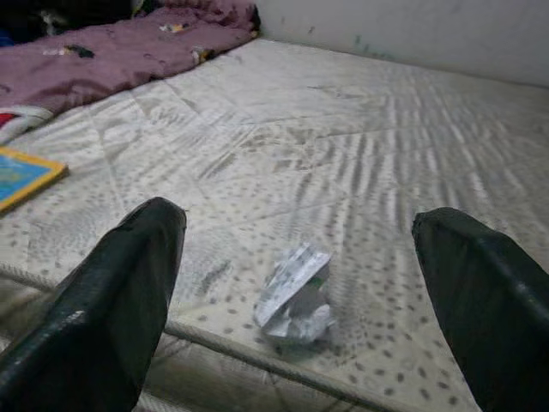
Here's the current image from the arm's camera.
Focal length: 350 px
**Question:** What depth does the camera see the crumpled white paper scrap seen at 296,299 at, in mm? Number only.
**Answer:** 284

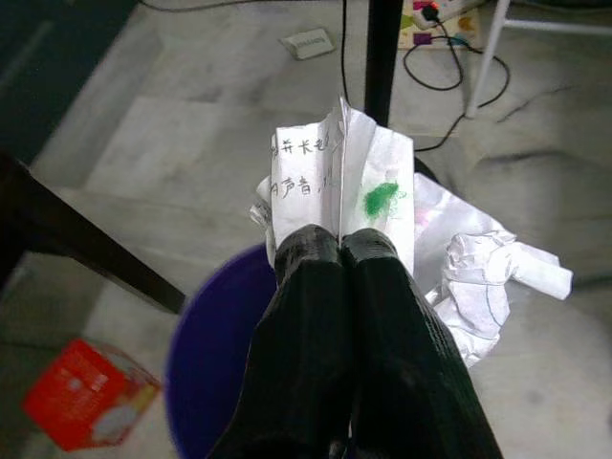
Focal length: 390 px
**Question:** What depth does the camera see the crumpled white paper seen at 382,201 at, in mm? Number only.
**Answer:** 128

